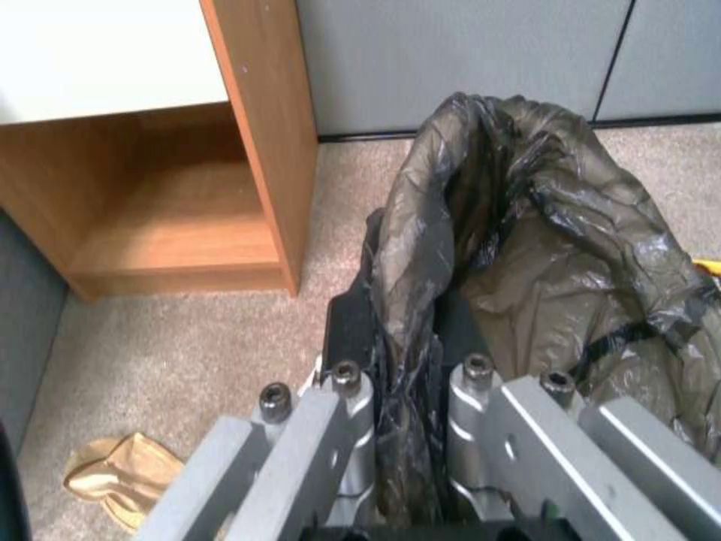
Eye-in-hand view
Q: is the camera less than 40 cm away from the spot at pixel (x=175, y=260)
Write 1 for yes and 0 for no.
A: 0
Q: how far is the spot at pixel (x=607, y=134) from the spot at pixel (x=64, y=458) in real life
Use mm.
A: The distance is about 1044 mm.
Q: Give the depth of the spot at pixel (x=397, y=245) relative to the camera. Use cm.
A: I'd say 11.8 cm.
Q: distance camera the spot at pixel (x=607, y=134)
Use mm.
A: Estimated at 738 mm.
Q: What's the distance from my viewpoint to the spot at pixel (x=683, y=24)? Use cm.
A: It's 61.6 cm away.
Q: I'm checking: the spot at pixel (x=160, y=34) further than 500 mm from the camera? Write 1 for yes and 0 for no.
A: 0
